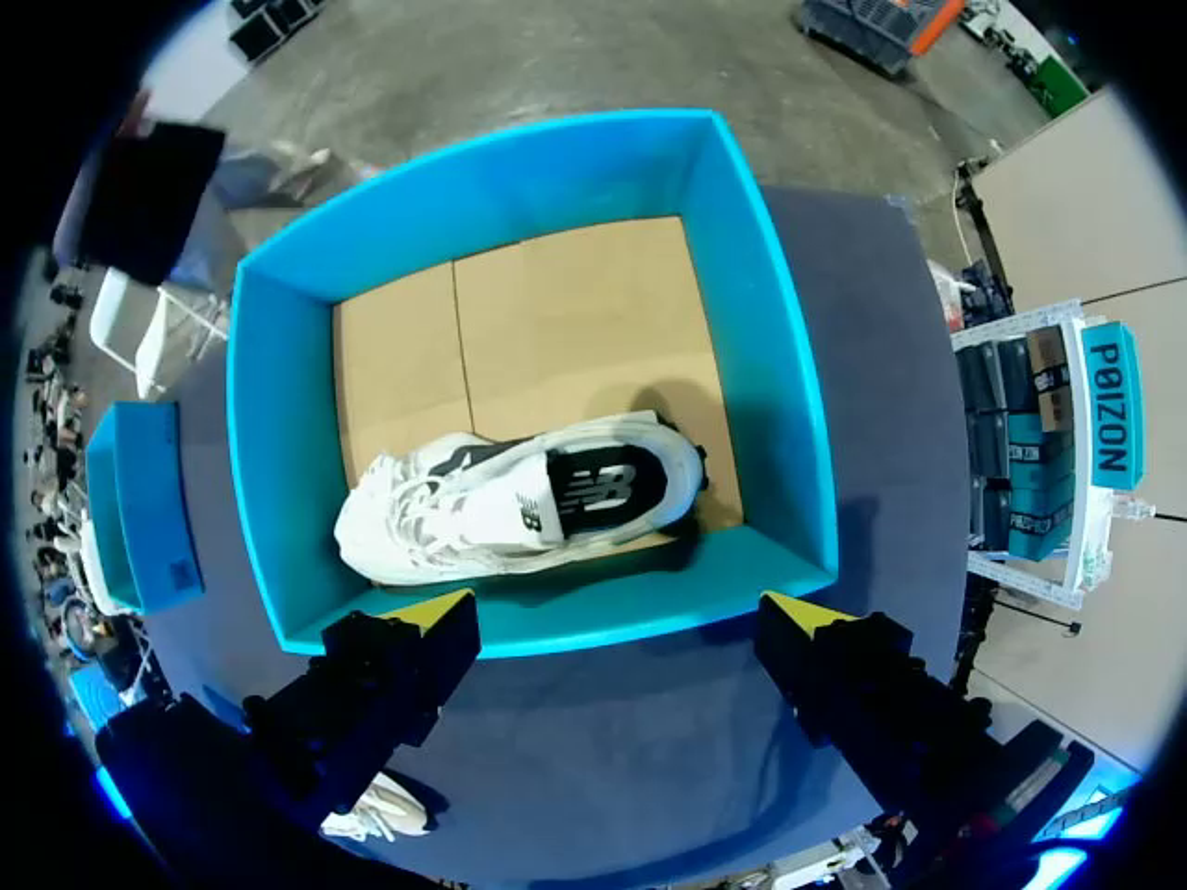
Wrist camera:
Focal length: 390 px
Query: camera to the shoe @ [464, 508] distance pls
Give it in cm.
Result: Around 22.9 centimeters.
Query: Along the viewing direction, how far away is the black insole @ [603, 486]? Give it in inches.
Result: Around 10.7 inches.
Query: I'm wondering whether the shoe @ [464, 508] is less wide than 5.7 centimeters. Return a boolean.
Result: False
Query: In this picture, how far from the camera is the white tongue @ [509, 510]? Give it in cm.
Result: Around 22.2 centimeters.
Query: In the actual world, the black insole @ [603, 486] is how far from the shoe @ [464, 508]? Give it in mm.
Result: Around 97 millimeters.
